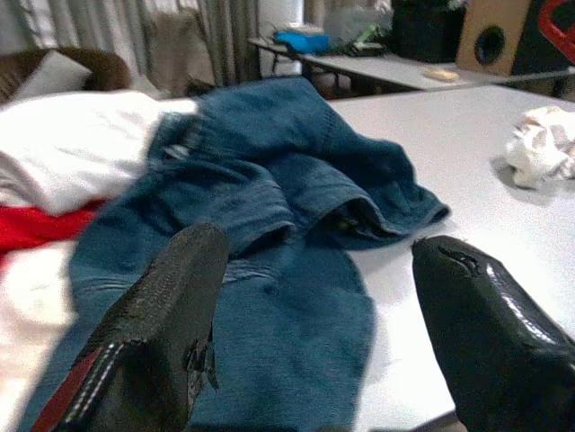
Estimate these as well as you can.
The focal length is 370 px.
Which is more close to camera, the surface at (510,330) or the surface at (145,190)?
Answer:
the surface at (510,330)
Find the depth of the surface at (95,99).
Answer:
35.2 cm
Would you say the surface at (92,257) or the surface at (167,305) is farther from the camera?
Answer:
the surface at (92,257)
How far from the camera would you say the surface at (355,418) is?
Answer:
20.6 cm
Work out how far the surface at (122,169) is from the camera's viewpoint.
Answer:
29.1 cm
